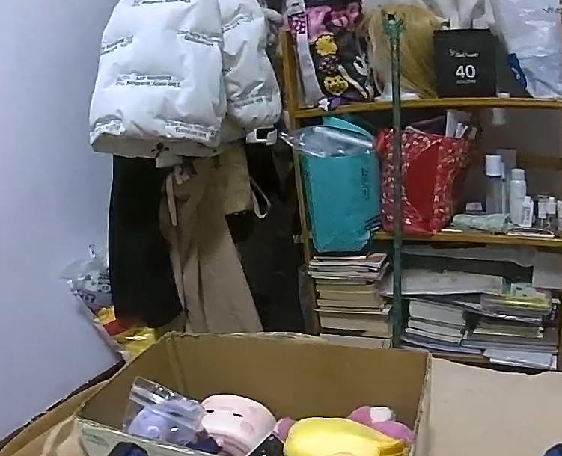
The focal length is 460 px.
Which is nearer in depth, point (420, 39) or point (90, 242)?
point (420, 39)
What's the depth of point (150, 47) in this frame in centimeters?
89.6 cm
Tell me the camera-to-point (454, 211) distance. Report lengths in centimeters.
111.2 cm
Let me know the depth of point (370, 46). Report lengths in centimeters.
110.1 cm
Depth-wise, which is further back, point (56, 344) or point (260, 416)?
point (56, 344)
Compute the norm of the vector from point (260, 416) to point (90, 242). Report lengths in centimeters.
109.4 cm
